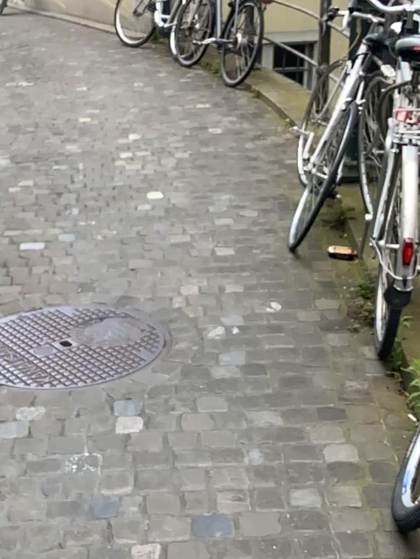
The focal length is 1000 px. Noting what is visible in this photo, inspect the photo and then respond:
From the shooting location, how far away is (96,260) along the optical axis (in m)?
4.18

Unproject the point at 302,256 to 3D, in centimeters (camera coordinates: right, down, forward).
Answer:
(38, -10, 419)

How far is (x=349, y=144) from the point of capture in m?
4.15

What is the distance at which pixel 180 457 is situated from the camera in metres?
2.71

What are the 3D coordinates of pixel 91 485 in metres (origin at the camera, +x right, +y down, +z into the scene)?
(-0.30, 0.53, 2.58)

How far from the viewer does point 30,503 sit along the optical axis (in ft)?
8.21

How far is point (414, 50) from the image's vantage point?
3.17 metres

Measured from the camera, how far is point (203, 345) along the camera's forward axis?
133 inches

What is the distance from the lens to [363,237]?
13.8ft

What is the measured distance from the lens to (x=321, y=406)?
2.97 m

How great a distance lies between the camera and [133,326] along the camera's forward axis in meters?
3.54
